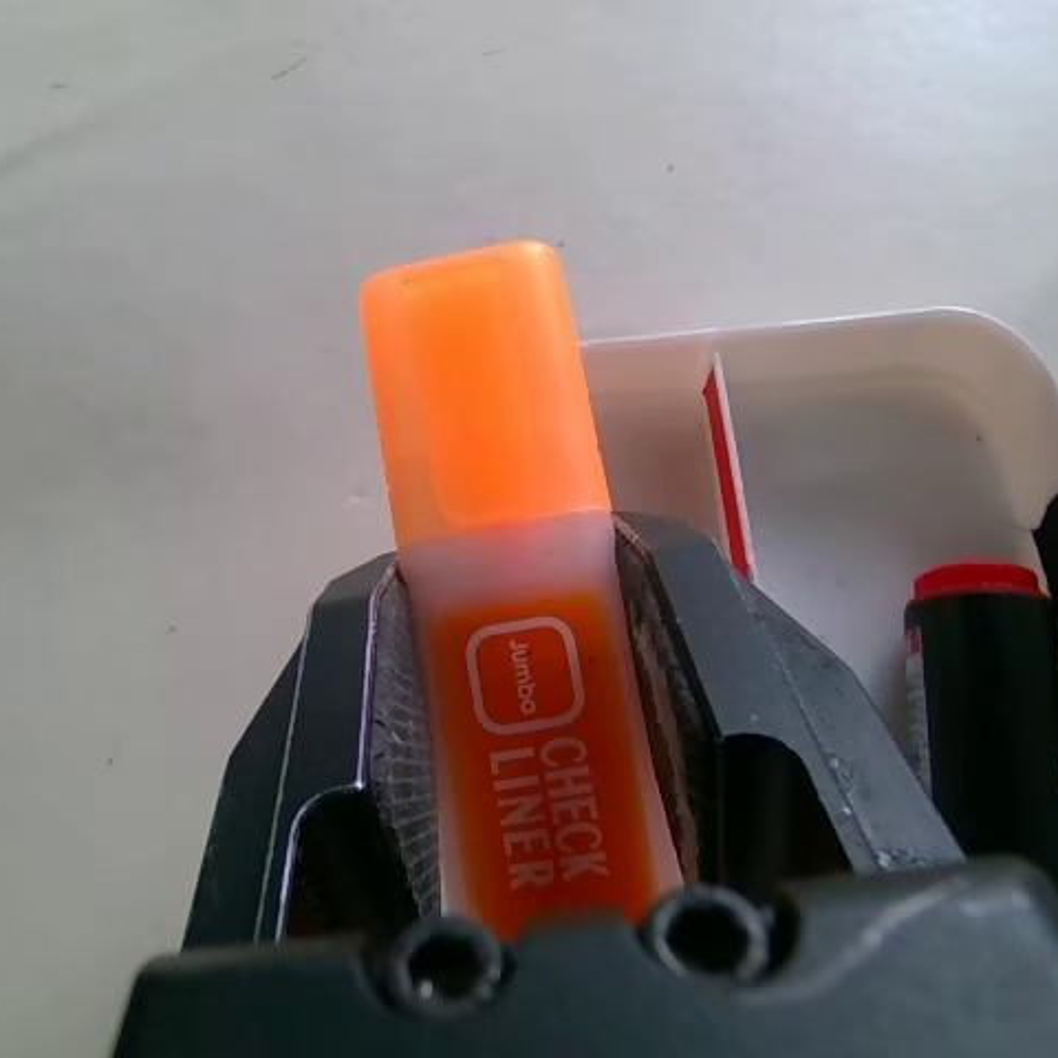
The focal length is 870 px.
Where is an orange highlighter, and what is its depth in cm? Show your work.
Pixel: (483, 378)
Opposite edges: (412, 604), (615, 576)
Span in the image = sqrt((615 - 412)^2 + (604 - 576)^2) = 205 px
True span: about 2.2 cm
Depth = focal length * true span / span in the image = 870 * 2.2 / 205 = 9.3 cm
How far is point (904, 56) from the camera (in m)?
0.184
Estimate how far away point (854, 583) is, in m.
0.136
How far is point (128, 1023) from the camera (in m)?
0.049
